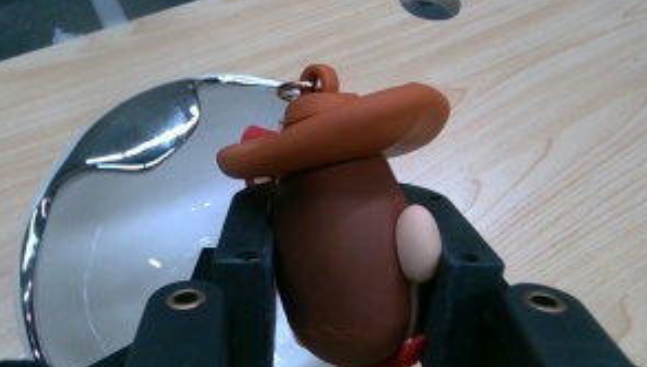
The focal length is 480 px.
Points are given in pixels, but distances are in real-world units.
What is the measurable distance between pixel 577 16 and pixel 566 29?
0.023 meters

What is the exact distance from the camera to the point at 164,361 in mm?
57

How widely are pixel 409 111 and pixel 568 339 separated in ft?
0.135

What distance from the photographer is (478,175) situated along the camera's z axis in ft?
0.974

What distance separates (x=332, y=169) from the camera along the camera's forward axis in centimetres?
9.0

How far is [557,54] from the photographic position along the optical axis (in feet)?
1.213

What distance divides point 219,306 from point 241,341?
0.037 feet

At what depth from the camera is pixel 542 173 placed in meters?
0.303

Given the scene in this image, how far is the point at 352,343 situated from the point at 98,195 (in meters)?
0.097

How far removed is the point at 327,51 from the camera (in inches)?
13.61

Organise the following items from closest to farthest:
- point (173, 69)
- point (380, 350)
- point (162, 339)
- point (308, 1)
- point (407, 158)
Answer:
point (162, 339), point (380, 350), point (407, 158), point (173, 69), point (308, 1)

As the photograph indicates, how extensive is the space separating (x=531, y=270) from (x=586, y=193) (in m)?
0.070

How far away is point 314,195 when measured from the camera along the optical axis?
8.9 centimetres

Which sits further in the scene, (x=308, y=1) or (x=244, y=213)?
(x=308, y=1)

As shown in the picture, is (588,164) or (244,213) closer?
(244,213)

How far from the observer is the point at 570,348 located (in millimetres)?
62

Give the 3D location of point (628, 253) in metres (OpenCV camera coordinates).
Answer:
(0.169, 0.039, 0.276)

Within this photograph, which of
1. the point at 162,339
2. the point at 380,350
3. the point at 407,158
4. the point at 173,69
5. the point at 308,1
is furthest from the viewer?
the point at 308,1

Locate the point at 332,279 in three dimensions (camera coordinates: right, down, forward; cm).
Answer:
(0.1, 1.7, 8.4)

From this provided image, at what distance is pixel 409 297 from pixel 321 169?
28 millimetres

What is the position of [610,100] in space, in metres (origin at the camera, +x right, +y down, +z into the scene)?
(0.198, -0.057, 0.347)

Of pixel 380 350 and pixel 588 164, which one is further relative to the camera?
pixel 588 164

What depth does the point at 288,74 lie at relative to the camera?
1.079ft
